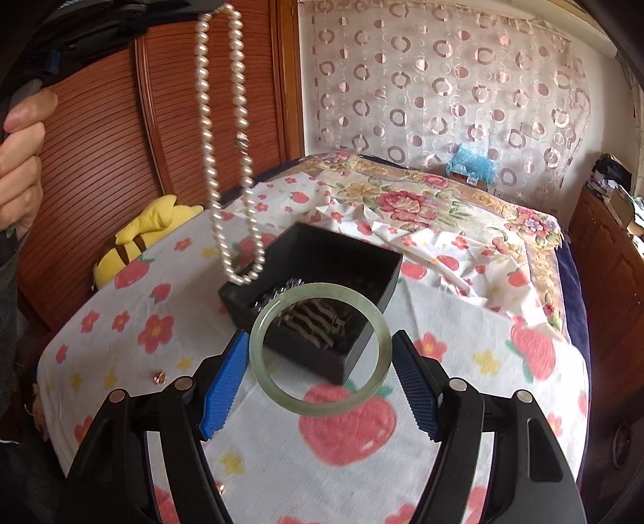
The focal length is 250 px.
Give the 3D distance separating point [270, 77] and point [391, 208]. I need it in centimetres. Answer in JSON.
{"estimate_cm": 88.3}

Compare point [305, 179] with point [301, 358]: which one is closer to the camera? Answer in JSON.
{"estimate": "point [301, 358]"}

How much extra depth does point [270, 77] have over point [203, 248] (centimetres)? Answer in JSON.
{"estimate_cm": 57.9}

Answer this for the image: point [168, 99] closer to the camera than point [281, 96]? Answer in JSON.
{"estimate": true}

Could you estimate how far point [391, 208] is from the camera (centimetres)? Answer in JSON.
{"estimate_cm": 95.5}

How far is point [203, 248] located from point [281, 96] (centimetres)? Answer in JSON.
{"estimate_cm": 110.7}

